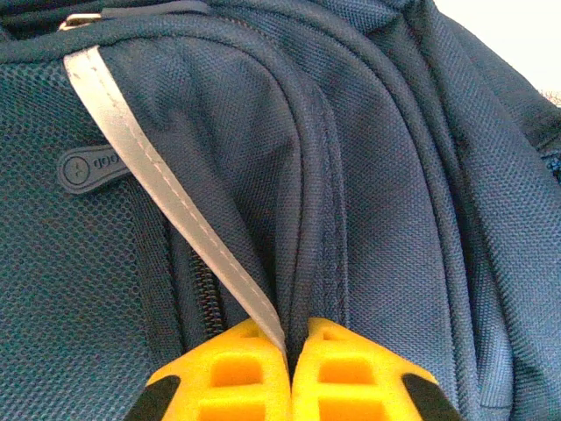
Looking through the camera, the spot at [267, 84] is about 89 millimetres away.
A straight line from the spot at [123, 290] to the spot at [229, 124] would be 54 millimetres long.
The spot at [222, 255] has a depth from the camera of 80 millimetres.
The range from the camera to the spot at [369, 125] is 101 millimetres.
